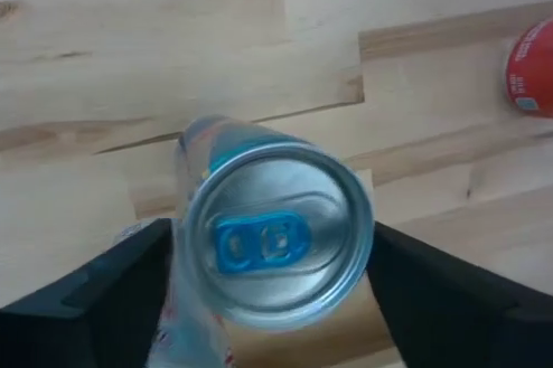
Q1. In the direction the fingers point, how far is the red can at 549,60 ahead of the jaws (centimetres)?
A1. 12.6cm

Q2. Gripper needs to face the red can at 549,60. What's the shift across and up/down (centimetres)?
A2. right by 17.5cm, then up by 4.5cm

Q3. From this vantage point, how far off is the canned beverage at 274,237 (centimetres)?
A3. 9.1cm

